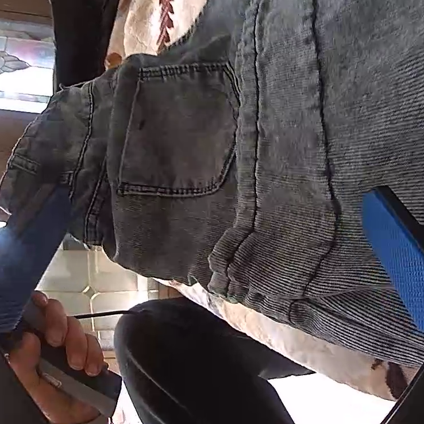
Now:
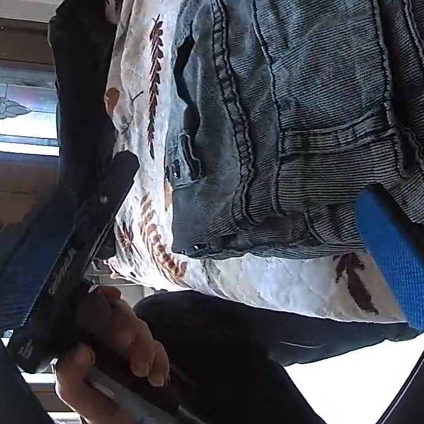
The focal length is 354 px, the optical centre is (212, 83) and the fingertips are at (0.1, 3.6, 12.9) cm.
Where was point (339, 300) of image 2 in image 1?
[370, 383]
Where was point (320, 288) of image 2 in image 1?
[347, 364]
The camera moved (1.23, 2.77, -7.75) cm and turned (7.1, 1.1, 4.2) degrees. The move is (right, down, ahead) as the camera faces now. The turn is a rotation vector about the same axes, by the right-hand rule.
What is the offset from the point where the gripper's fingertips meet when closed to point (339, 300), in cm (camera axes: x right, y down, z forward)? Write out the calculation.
Match in image 1: (370, 383)
Lens distortion: too large to triangulate
Depth: about 17.7 cm
Right of the camera: about 7.8 cm
Down from the camera: about 13.3 cm
From the fingertips = (right, down, depth) - fingertips = (7.8, 13.3, 17.7) - (0.1, 3.6, 12.9) = (7.7, 9.7, 4.8) cm
Would the fingertips close on that exact spot? no
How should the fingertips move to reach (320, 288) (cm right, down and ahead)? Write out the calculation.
Match in image 1: (347, 364)
Lens distortion: too large to triangulate
Depth: about 19.0 cm
Right of the camera: about 6.9 cm
Down from the camera: about 13.1 cm
From the fingertips = (right, down, depth) - fingertips = (6.9, 13.1, 19.0) - (0.1, 3.6, 12.9) = (6.8, 9.5, 6.1) cm
Would the fingertips close on that exact spot? no
